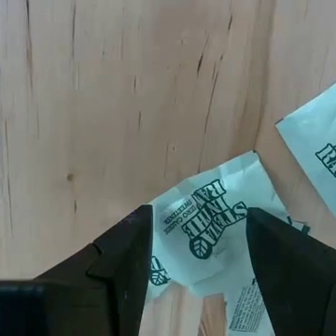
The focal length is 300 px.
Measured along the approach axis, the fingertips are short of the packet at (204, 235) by 0.4in.
